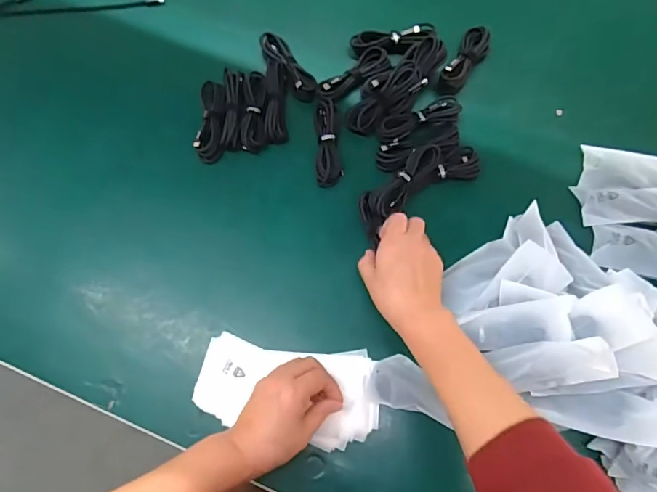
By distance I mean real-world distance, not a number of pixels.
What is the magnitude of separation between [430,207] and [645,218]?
0.244 metres

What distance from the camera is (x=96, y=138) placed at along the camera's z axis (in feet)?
2.037

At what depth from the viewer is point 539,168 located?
0.584 metres

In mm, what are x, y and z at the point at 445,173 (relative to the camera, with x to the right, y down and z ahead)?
(144, -89, 558)

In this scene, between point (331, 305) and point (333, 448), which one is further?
point (331, 305)

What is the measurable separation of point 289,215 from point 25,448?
1.496 meters

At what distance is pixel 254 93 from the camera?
590 mm

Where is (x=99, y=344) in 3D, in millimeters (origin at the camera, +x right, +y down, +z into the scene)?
(-267, 115, 512)

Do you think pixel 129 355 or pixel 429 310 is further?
pixel 129 355

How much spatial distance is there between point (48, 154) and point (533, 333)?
64.8 cm

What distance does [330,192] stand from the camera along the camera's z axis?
57.6cm

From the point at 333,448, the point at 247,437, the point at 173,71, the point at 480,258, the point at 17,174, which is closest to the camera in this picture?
the point at 247,437

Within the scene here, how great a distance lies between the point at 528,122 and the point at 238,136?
384 millimetres

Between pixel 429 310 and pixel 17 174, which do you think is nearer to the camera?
pixel 429 310

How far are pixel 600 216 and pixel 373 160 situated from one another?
277 millimetres

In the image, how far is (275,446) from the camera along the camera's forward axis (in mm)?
398

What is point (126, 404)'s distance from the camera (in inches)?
19.34

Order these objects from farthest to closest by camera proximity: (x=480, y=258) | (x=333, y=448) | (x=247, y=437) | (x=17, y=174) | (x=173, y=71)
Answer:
(x=173, y=71), (x=17, y=174), (x=480, y=258), (x=333, y=448), (x=247, y=437)

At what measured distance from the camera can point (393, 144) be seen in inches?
22.40

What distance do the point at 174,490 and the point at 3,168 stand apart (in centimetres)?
50.0

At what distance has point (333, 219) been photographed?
0.571 metres

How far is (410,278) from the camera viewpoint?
45.0 cm

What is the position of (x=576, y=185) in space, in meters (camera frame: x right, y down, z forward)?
(0.307, -0.075, 0.570)
